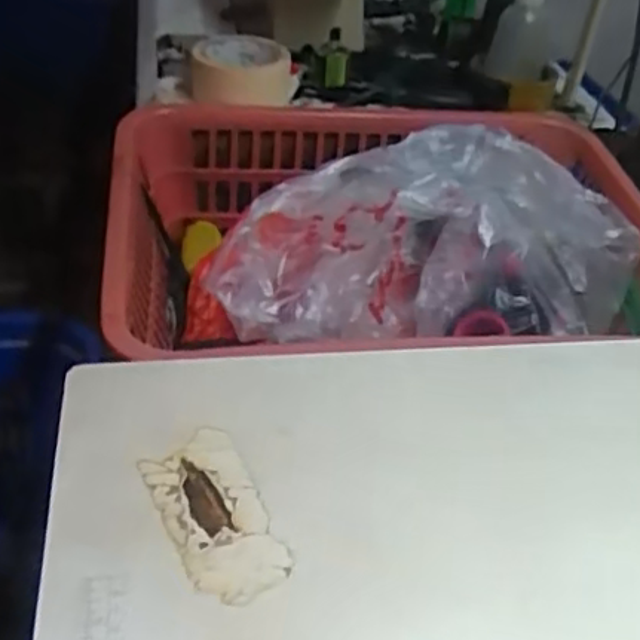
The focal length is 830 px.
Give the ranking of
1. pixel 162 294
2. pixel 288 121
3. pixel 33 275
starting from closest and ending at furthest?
1. pixel 162 294
2. pixel 288 121
3. pixel 33 275

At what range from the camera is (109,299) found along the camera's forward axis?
58.0 cm

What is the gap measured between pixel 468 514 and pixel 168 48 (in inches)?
29.71

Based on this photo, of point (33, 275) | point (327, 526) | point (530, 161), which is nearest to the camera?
point (327, 526)

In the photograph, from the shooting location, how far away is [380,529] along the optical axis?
43.0 centimetres

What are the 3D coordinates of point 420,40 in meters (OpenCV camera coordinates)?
(0.126, -0.348, 1.043)

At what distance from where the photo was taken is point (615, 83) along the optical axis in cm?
89.7

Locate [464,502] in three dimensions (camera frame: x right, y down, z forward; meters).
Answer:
(0.077, 0.097, 0.441)

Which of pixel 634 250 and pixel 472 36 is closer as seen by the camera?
pixel 634 250

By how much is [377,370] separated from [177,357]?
0.130 m

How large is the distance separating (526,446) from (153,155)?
0.501 m

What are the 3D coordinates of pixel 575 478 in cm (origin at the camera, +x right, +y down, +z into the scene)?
(13.9, 8.6, 45.0)

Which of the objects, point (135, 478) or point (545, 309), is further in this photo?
point (545, 309)

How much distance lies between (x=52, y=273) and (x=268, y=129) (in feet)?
2.819

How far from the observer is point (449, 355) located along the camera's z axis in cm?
54.6

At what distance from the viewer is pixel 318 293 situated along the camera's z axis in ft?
2.135

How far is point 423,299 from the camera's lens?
2.028 ft

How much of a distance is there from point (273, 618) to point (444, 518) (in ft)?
0.351

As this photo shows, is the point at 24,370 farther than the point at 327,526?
Yes

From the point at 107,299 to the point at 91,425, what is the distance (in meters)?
0.130

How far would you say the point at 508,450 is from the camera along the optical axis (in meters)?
0.464

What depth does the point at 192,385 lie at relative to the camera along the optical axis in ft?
1.691

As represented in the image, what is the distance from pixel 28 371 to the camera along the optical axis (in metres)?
0.848
